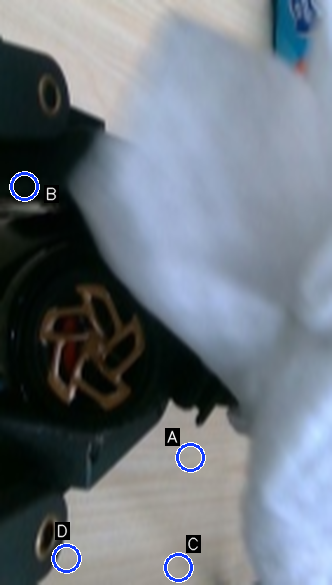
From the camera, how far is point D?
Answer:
23.0 cm
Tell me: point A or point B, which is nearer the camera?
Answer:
Point B
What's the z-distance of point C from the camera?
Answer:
27.4 cm
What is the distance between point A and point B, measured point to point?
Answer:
23.0 cm
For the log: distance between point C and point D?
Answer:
7.1 cm
